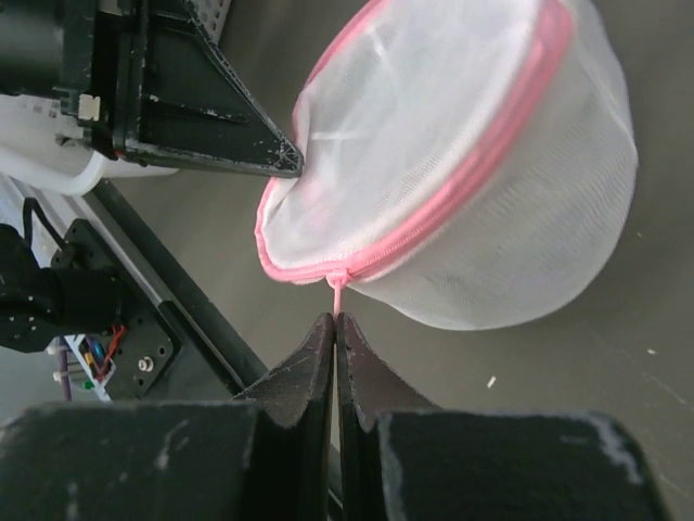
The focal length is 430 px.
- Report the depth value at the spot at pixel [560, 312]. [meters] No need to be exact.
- About 0.26m.
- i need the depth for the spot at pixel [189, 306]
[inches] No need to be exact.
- Somewhere near 16in.
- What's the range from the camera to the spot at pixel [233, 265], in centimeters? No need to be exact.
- Roughly 37cm from the viewpoint.
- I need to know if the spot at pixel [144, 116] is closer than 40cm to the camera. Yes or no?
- Yes.
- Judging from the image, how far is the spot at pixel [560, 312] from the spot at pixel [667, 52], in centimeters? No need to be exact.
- About 16cm, straight-line.
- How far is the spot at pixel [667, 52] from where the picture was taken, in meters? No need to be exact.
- That's 0.24m.
